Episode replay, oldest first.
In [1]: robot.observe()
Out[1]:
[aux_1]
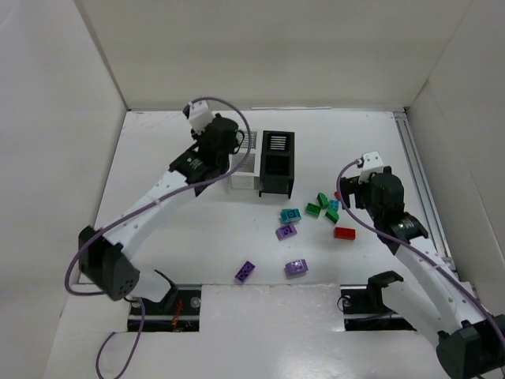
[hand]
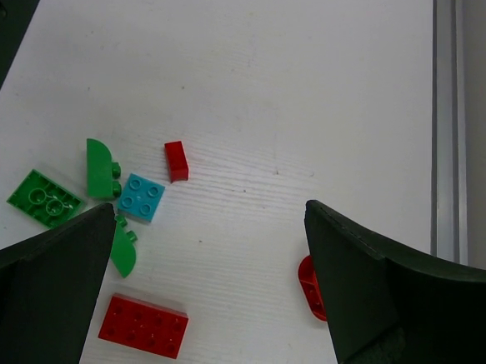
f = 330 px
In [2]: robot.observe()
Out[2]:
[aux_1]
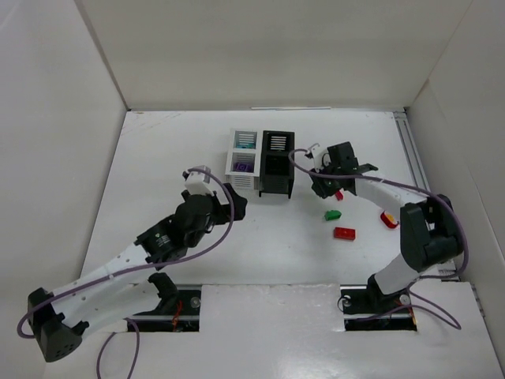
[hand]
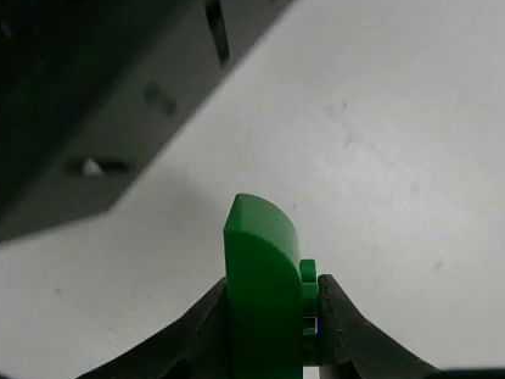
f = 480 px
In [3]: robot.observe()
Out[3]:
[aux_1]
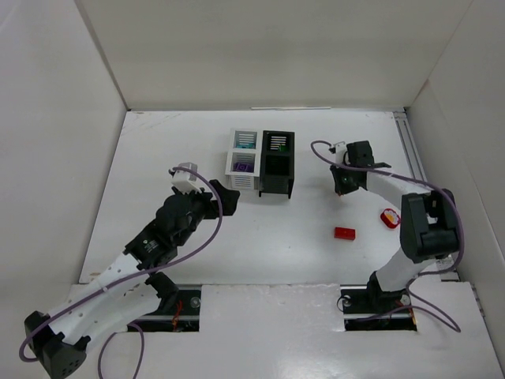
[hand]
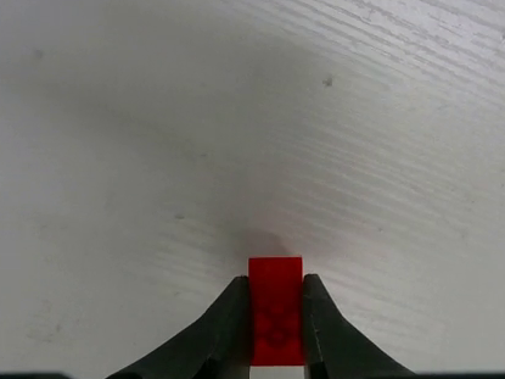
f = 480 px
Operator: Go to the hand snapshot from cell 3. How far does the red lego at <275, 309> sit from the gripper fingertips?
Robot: 0.007m
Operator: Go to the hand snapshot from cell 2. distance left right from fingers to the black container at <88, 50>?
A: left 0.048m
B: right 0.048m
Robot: A: left 0.048m
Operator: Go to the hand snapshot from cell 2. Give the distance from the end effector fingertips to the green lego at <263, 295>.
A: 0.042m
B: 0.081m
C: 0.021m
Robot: C: 0.021m
